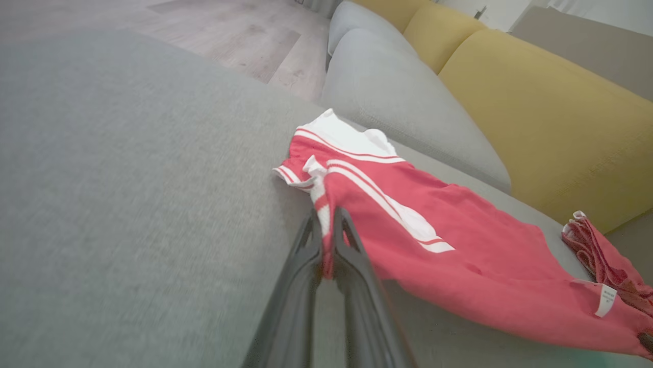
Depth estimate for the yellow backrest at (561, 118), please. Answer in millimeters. 700 mm
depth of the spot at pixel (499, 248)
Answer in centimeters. 29.8 cm
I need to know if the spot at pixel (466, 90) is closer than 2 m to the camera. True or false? true
